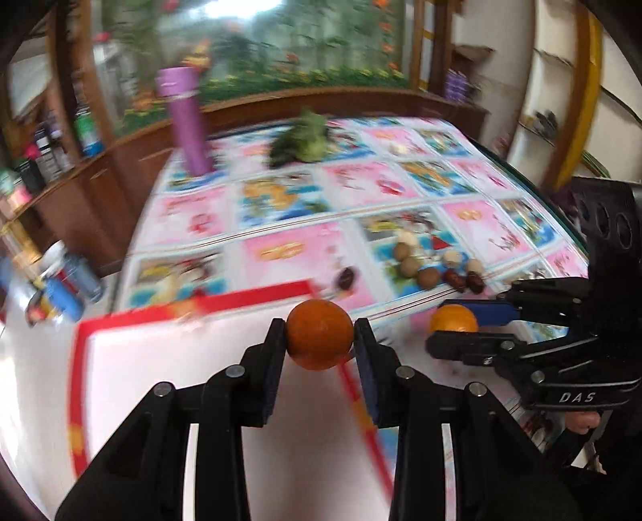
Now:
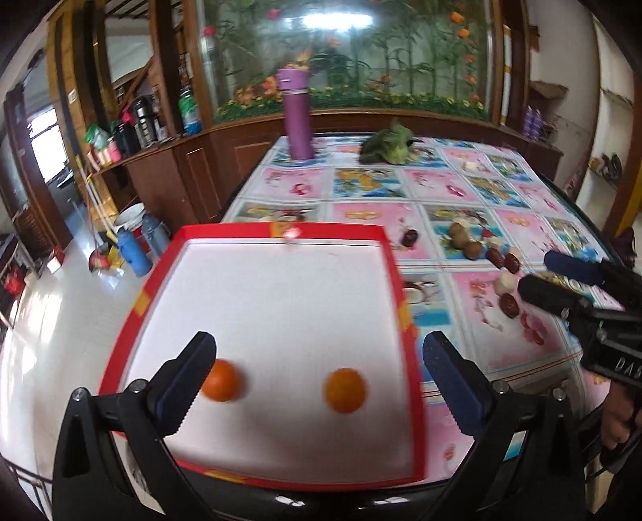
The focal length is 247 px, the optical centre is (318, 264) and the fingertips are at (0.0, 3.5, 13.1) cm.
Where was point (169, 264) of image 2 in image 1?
[80, 374]
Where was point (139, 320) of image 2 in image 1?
[80, 459]
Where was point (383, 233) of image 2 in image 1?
[311, 287]
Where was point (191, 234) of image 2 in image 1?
[90, 329]
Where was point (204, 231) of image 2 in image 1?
[102, 324]
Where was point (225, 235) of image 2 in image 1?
[123, 323]
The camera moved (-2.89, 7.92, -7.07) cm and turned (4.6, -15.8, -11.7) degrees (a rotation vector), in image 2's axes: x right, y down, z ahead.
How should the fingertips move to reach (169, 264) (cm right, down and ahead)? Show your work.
In image 1: (80, 374)
Lens distortion: too large to triangulate
Depth by eye ≈ 26.1 cm
Right of the camera ≈ -18.1 cm
Down from the camera ≈ 0.1 cm
Offset = (right, down, depth) − fingertips = (-18.1, 0.1, 26.1) − (0.0, 3.5, 13.1) = (-18.1, -3.4, 13.0) cm
Between the fingers? no
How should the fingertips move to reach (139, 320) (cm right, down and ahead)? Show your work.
In image 1: (80, 459)
Lens distortion: too large to triangulate
Depth by eye ≈ 20.0 cm
Right of the camera ≈ -18.4 cm
Down from the camera ≈ 5.8 cm
Offset = (right, down, depth) − fingertips = (-18.4, 5.8, 20.0) − (0.0, 3.5, 13.1) = (-18.4, 2.3, 6.9) cm
Between the fingers? no
